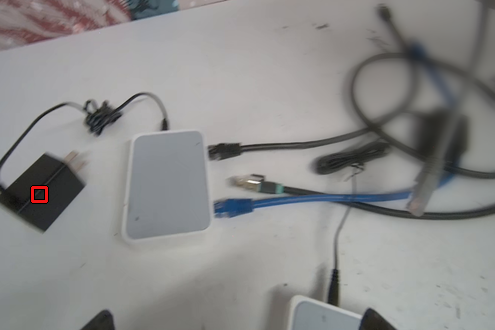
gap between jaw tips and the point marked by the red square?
18.2 centimetres.
